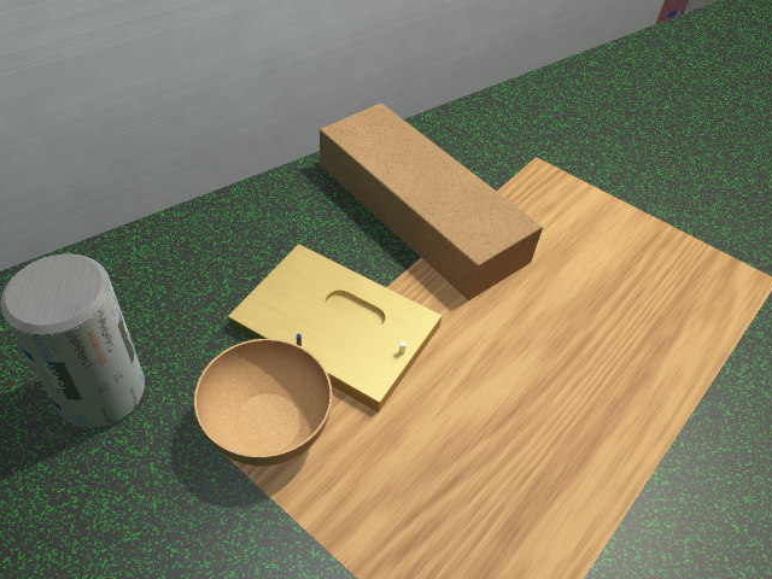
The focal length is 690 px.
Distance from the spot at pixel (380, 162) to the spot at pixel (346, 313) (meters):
0.155
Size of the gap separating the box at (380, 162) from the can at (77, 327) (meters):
0.256
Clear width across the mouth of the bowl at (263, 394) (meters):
0.091
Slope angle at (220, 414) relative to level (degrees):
45
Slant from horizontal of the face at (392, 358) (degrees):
1
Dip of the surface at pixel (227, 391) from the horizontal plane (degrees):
49
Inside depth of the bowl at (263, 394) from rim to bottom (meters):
0.039
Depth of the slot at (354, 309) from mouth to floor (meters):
0.006
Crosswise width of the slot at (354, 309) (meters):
0.025
